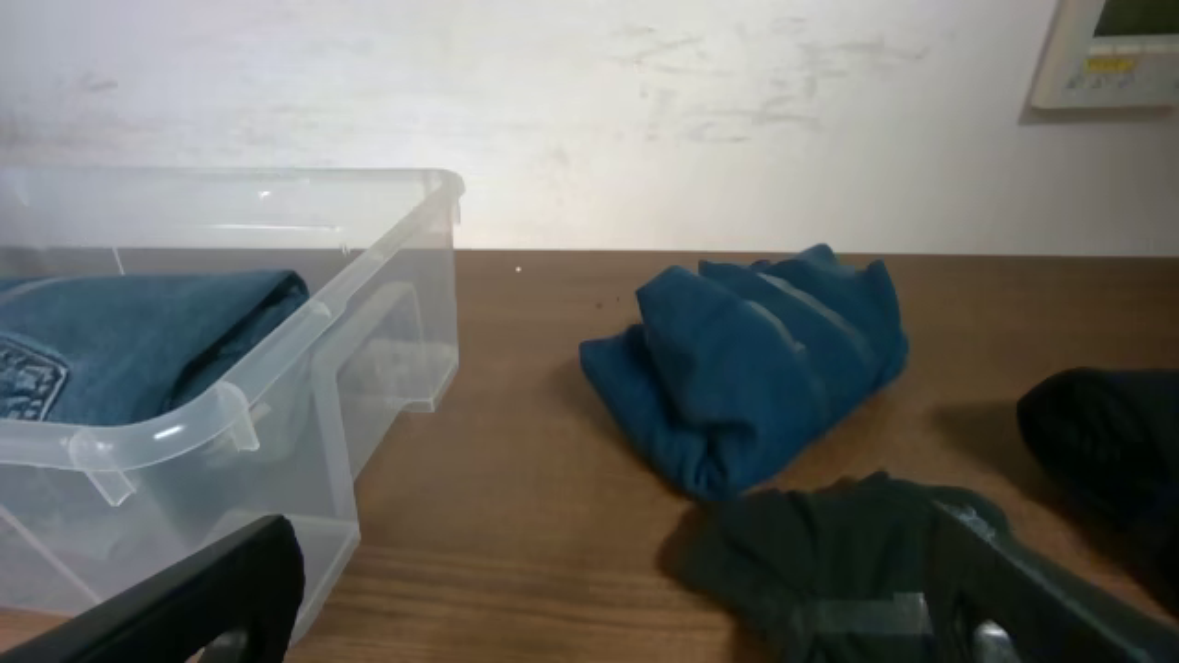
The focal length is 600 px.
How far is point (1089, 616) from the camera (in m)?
0.060
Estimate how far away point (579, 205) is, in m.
0.603
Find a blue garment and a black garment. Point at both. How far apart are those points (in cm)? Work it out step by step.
Blue garment: pixel (767, 341), depth: about 30.5 cm
Black garment: pixel (1098, 415), depth: about 28.0 cm
Offset across the image: about 15.4 cm
Depth offset = 30.5 - 28.0 = 2.5 cm
Straight-line distance = sqrt(offset across the image^2 + depth offset^2) = sqrt(15.4^2 + 2.5^2) = 15.6 cm
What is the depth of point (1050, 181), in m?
0.545
